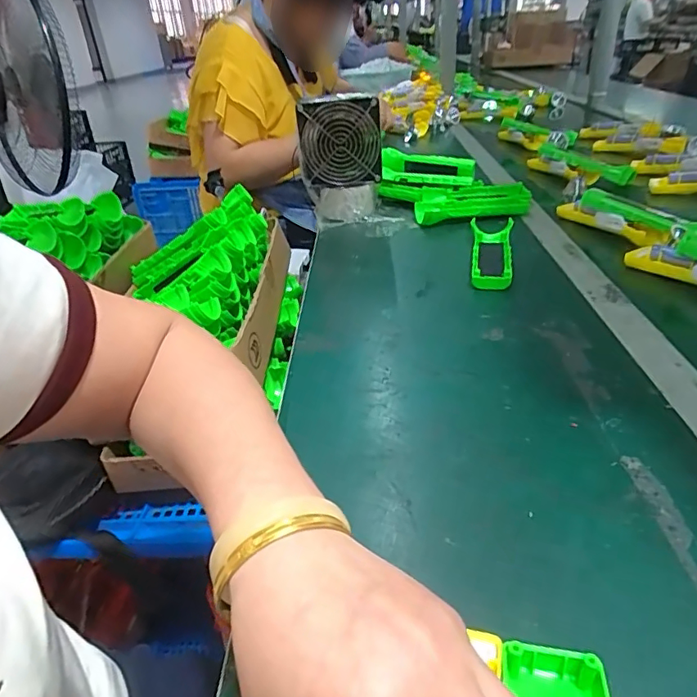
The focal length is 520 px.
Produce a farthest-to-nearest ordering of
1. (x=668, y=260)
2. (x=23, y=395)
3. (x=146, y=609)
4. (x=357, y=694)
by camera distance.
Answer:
(x=668, y=260) > (x=146, y=609) > (x=23, y=395) > (x=357, y=694)

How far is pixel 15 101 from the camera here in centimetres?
105.8

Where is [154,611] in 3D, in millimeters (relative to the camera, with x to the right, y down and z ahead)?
(-189, 256, 506)

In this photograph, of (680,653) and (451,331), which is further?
(451,331)

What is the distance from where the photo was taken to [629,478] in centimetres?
33.8

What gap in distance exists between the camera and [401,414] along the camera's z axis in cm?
41.5

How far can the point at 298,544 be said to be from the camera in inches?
7.65

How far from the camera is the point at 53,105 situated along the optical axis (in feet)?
3.486

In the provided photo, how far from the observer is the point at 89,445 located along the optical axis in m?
0.602

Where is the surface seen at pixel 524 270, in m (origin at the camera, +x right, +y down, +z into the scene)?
(0.218, -0.097, 0.642)

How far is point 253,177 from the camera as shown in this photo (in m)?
1.330

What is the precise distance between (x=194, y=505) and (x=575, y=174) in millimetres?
838

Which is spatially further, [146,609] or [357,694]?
[146,609]

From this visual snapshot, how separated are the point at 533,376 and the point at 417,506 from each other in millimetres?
177

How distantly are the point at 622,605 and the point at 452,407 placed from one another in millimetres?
182

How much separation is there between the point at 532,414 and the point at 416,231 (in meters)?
0.439

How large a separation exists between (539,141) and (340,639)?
4.186 ft

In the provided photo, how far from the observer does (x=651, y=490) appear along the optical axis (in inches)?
12.96

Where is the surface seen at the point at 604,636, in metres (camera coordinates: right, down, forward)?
(0.125, 0.140, 0.254)

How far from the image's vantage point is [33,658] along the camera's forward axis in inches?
7.21

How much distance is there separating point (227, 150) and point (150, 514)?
86.7cm

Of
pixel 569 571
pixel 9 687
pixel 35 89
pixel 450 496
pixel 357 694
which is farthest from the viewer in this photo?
pixel 35 89

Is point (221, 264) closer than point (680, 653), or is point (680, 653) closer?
point (680, 653)
